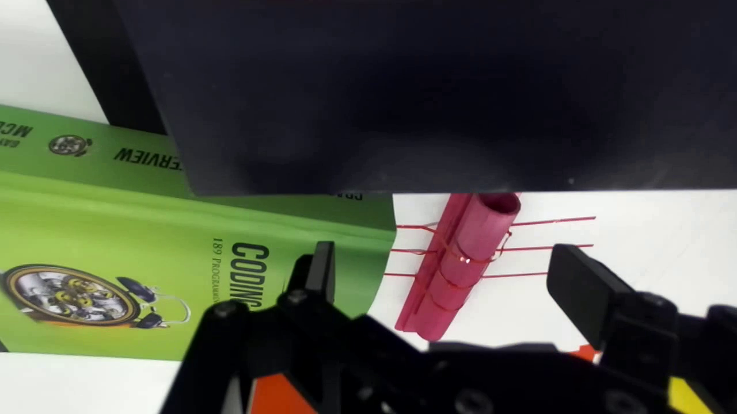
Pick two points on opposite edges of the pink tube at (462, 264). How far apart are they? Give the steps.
True size ≈ 4.1 cm
Edge pixels: (428, 248), (482, 274)
Size in pixels = √((482 − 428)² + (274 − 248)²) = 60 px
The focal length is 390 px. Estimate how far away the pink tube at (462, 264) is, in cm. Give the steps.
Depth = focal length × true size / size in pixels = 390 × 4.1 / 60 = 26.6 cm
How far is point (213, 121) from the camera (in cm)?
9.6
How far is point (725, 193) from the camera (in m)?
0.25
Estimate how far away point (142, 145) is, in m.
0.19
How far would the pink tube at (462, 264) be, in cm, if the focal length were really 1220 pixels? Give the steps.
Depth = focal length × true size / size in pixels = 1220 × 4.1 / 60 = 83.4 cm
